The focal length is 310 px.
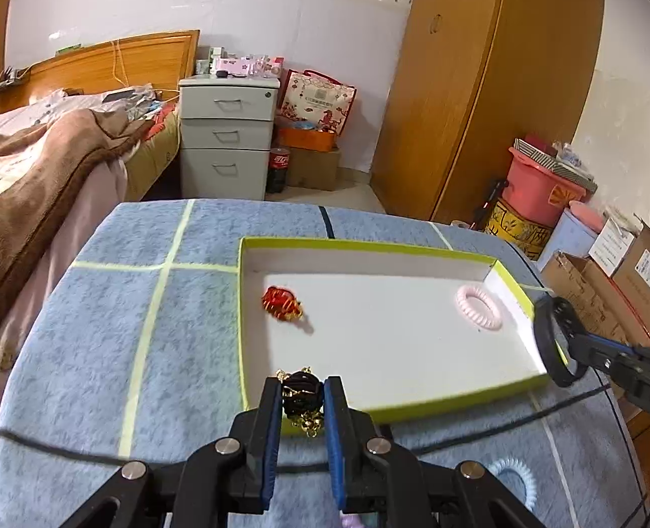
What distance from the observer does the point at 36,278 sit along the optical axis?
1.094 feet

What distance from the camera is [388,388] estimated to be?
19.3 cm

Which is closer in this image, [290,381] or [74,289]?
[290,381]

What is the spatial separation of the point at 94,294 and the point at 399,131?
1.497 meters

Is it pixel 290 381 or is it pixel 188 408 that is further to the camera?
pixel 188 408

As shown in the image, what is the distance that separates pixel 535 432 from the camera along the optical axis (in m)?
0.181

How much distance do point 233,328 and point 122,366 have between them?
83 mm

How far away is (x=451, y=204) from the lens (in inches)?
43.14

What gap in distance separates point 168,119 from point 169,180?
0.320 metres

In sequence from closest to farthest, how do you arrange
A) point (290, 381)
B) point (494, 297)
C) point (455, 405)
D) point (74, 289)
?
point (290, 381), point (455, 405), point (74, 289), point (494, 297)

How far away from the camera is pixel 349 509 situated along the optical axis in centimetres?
5.6

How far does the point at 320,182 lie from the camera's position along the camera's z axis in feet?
5.347

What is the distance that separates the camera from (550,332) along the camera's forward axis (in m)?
0.159

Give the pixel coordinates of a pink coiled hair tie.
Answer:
(479,307)

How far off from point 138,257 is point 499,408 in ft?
1.097

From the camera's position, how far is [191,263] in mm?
251

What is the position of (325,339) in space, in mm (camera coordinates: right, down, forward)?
(1, 53, 217)

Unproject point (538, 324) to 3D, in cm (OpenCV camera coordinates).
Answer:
(14.3, 3.4, 16.7)

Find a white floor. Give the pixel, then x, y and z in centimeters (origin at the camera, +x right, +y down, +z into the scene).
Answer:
(398, 346), at (5.7, 6.1, 22.5)

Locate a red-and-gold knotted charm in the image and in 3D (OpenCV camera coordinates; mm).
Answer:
[281, 304], at (-31, 29, 220)
